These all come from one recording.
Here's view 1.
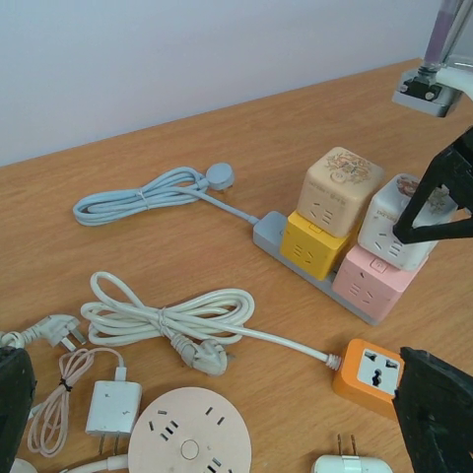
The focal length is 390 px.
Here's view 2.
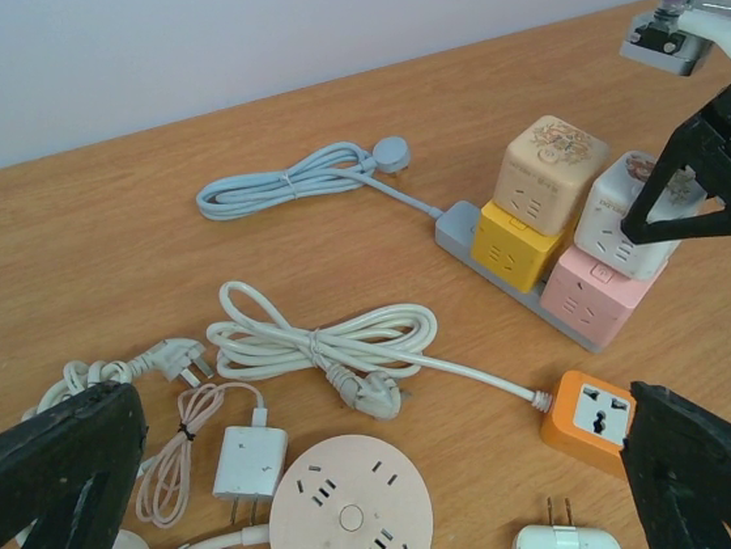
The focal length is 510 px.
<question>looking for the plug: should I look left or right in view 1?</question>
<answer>left</answer>
